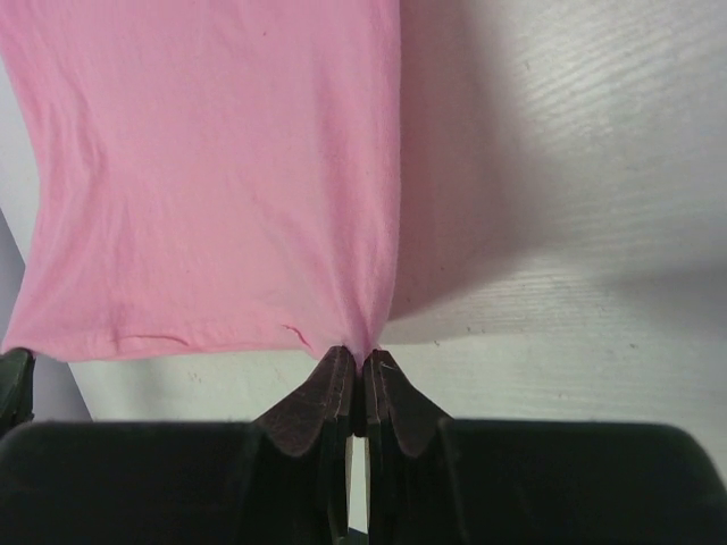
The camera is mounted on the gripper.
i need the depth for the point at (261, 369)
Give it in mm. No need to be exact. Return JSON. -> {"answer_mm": 344}
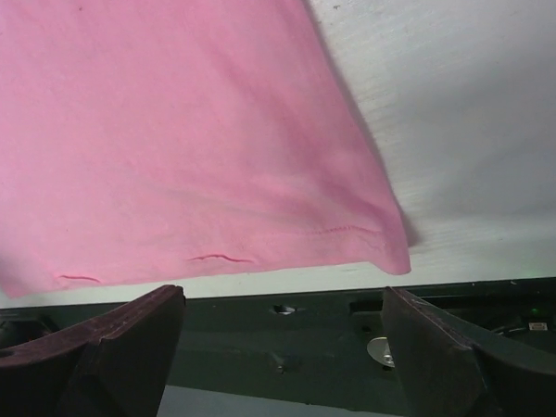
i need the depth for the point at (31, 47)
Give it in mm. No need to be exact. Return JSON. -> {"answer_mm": 204}
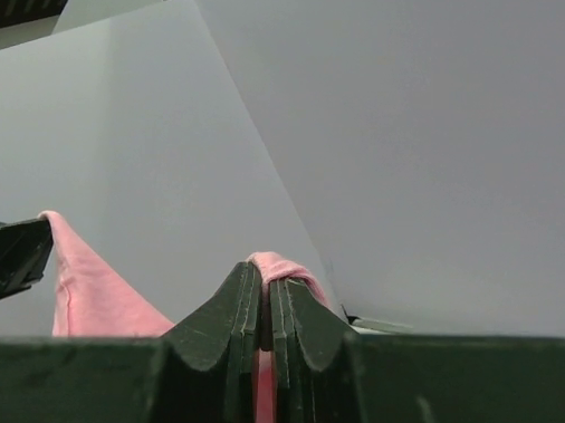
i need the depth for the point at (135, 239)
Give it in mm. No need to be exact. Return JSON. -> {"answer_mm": 893}
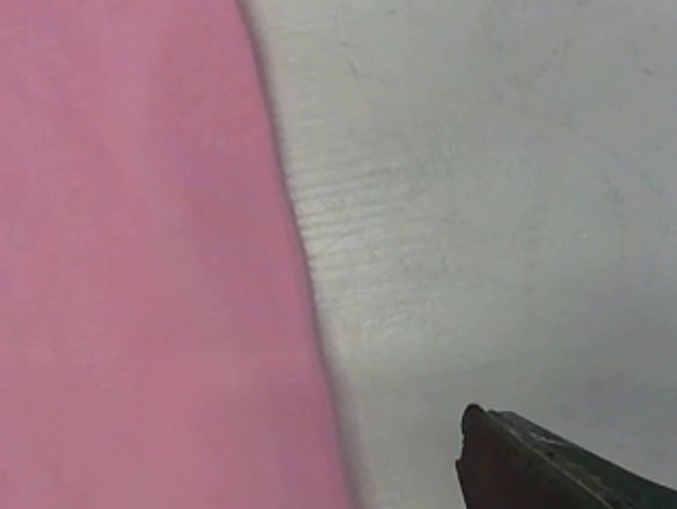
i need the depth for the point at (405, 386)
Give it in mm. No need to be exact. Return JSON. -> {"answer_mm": 255}
